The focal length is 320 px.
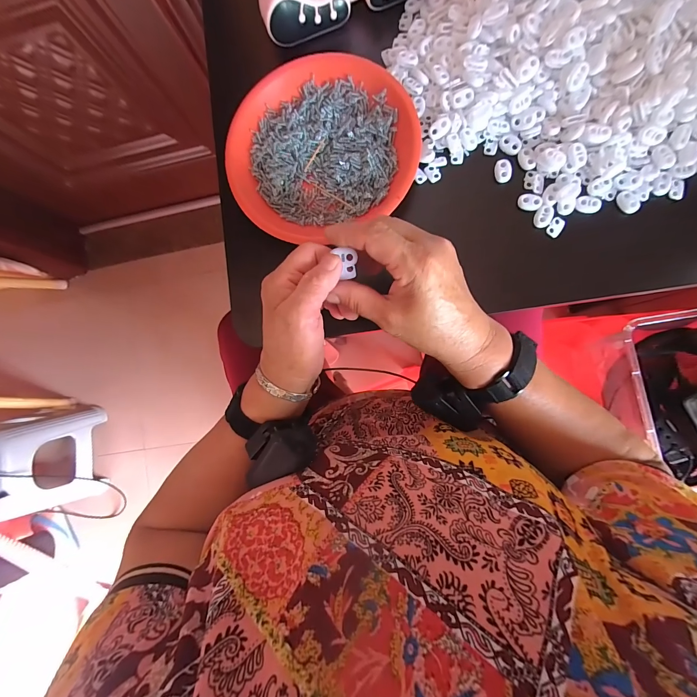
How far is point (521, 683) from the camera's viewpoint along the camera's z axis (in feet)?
0.434

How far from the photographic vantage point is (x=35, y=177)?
0.921 m

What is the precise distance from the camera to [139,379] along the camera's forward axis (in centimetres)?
133.6

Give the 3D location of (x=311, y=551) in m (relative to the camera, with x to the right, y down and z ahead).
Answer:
(-0.021, 0.118, 0.184)

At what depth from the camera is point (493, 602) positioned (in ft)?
0.520

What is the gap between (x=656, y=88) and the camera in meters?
0.274

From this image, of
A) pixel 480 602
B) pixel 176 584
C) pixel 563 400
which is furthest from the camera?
pixel 563 400

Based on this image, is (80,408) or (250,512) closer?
(250,512)

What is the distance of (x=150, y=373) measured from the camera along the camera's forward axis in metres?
1.363

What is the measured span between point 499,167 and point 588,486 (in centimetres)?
30.1

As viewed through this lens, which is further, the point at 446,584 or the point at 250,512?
the point at 250,512

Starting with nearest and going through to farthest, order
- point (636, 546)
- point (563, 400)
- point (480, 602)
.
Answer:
point (480, 602)
point (636, 546)
point (563, 400)

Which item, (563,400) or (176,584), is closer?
(176,584)

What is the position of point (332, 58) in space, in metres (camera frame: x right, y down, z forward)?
(-0.016, -0.297, 0.323)

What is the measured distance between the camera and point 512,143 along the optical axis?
31.5 cm

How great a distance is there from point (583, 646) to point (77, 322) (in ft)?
5.553

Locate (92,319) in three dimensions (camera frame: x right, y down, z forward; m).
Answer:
(-1.057, -0.120, 1.301)

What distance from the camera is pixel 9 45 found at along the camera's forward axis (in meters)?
0.604

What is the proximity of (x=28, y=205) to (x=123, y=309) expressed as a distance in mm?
442

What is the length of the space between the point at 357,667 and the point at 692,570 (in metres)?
0.185

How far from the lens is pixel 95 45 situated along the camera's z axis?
62.1 centimetres

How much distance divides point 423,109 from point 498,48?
0.083 metres

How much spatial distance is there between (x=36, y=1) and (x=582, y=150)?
0.894 metres
